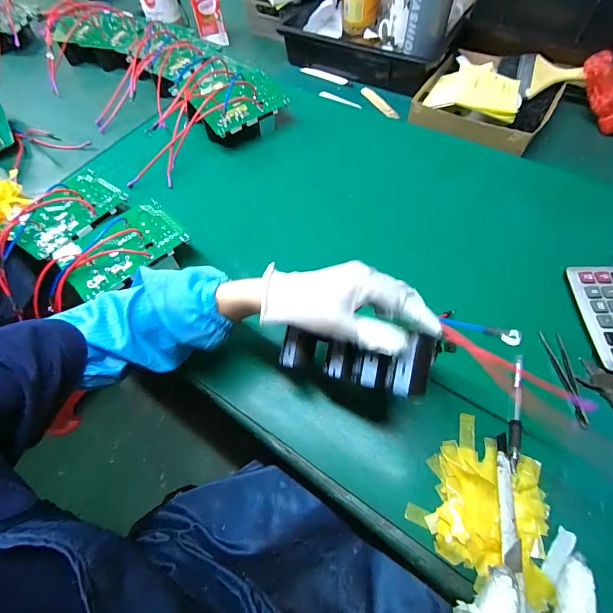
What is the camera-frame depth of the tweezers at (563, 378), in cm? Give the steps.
Opposite edges: (541, 331), (584, 427)
Actual size across the line of sight ≈ 12.3 cm
Size in the image = √((584 - 541)² + (427 - 331)²) = 105 px
Focal length ≈ 330 px
Distance = focal length · actual size / size in the image = 330 · 12.3 / 105 = 38.7 cm
